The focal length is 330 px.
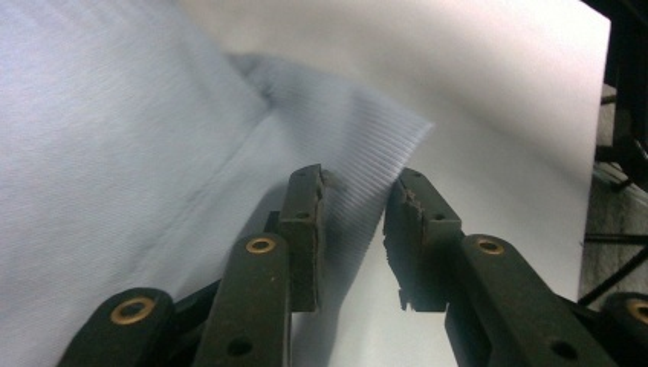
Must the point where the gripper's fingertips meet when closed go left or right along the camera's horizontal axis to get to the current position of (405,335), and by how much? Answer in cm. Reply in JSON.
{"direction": "right", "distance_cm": 2.2}

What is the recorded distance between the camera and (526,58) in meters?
0.212

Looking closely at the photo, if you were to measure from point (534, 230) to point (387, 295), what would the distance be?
0.084 meters

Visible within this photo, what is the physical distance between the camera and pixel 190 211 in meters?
0.129

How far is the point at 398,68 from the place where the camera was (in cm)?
18.3

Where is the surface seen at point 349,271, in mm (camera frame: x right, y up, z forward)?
(9, -31, 118)

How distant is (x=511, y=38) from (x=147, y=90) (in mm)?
220

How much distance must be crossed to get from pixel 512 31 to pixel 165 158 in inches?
9.00

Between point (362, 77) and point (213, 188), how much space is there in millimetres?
100

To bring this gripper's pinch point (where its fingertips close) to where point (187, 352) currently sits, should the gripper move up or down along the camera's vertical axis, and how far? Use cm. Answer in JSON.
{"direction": "down", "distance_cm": 2.3}

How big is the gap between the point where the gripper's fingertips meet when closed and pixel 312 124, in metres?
0.041

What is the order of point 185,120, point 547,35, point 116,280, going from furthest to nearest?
point 547,35, point 185,120, point 116,280

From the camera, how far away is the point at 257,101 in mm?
154

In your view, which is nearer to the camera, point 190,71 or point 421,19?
point 190,71

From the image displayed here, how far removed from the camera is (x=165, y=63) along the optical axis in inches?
5.82

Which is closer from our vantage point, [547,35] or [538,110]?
[538,110]

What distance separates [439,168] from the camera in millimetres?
162

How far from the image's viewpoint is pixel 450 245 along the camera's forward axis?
0.075 m

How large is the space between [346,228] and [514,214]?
3.86 inches

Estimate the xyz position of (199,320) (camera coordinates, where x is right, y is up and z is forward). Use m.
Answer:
(-0.025, -0.028, 0.067)

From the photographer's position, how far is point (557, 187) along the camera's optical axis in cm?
17.4

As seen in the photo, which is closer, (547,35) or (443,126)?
(443,126)

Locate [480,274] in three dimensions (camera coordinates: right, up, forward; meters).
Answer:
(0.029, -0.017, 0.062)

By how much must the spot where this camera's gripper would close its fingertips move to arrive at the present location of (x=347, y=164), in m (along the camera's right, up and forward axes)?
(-0.001, 0.014, 0.002)

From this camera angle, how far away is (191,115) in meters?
0.142

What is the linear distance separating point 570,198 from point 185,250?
187 mm

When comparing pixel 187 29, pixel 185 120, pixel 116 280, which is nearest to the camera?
pixel 116 280
